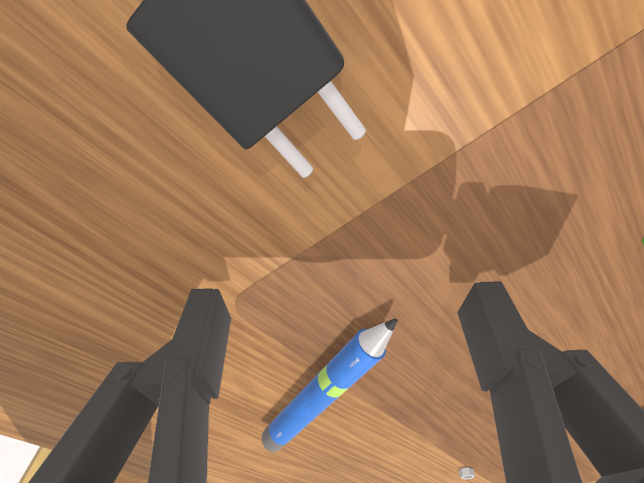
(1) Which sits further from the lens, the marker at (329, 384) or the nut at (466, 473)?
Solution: the nut
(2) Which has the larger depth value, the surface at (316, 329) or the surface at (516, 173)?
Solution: the surface at (316, 329)
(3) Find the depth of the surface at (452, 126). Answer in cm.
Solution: 10.3 cm
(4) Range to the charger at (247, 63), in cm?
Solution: 7.9 cm
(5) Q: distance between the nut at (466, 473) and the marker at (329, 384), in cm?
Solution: 18.5 cm
